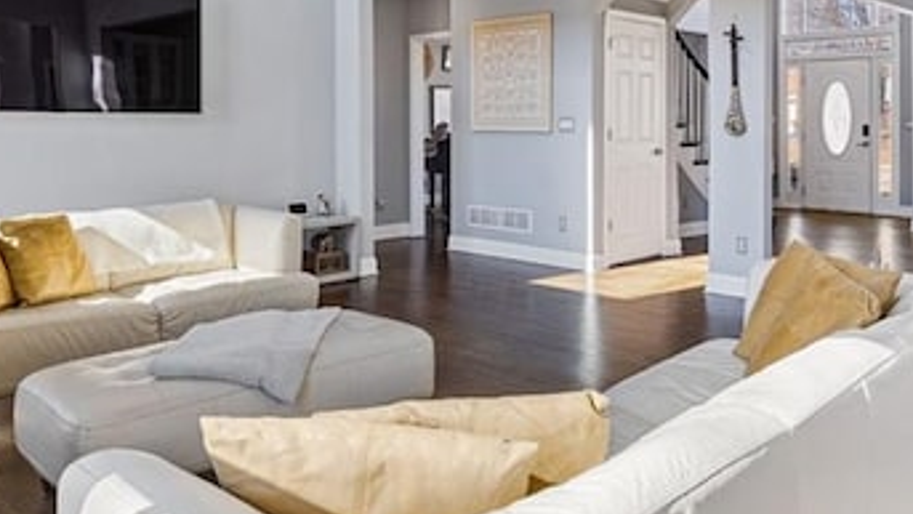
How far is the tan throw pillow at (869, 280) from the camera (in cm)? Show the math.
Opposite edges: (829, 254), (887, 311)
Physical span ≈ 23.0 cm
Apparent span = sqrt((887 - 829)^2 + (311 - 254)^2) = 81 px
Focal length ≈ 860 px
Depth = focal length * physical span / apparent span = 860 * 23.0 / 81 = 244.2 cm
